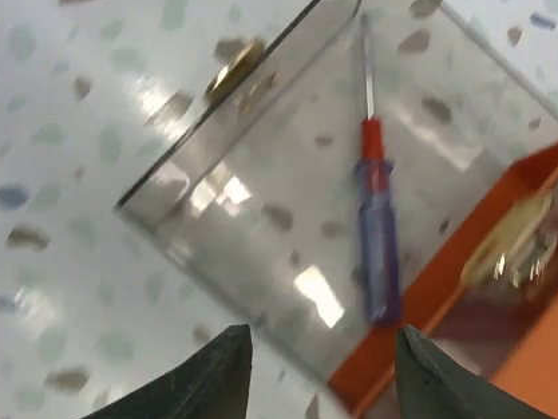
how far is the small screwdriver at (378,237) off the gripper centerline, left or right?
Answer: Looks like 1.1 in to the right.
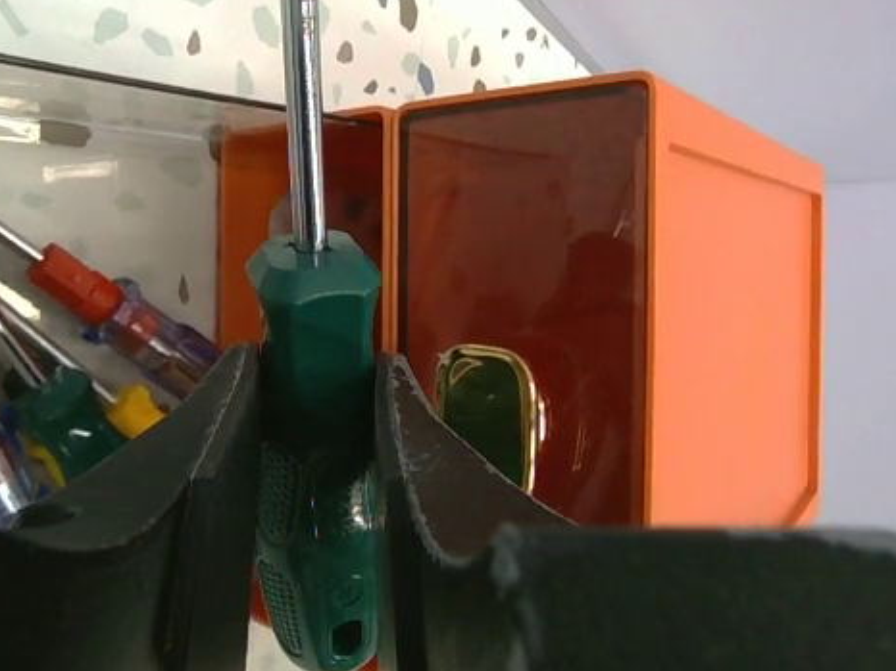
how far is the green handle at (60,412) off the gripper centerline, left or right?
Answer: Looks like 2.7 in to the left.
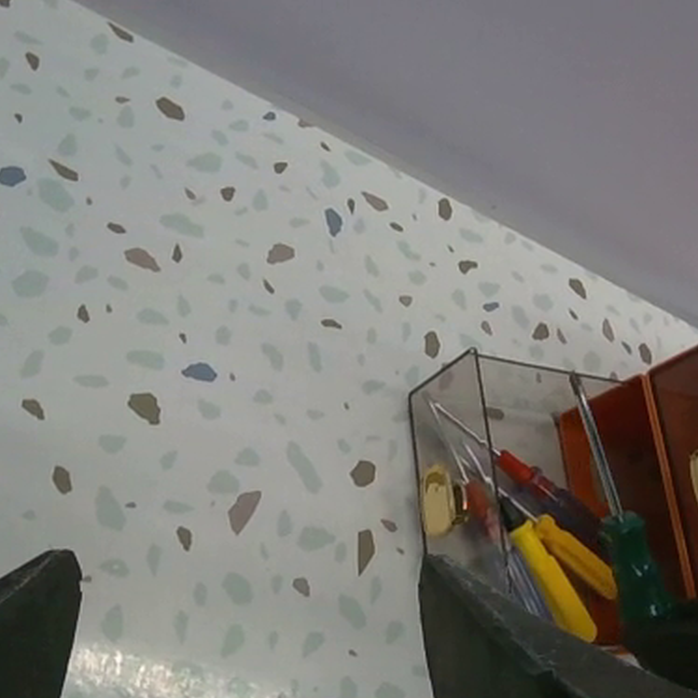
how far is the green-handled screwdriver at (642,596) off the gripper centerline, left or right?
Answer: Looks like 7.0 in to the right.
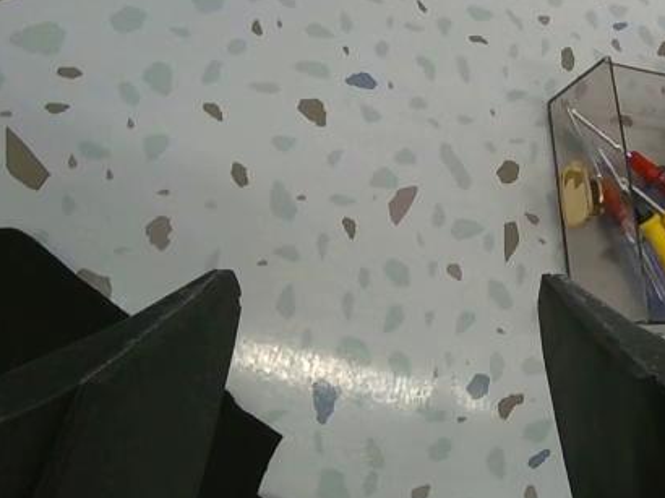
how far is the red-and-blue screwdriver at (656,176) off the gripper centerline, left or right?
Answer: Looks like 6.7 in to the right.
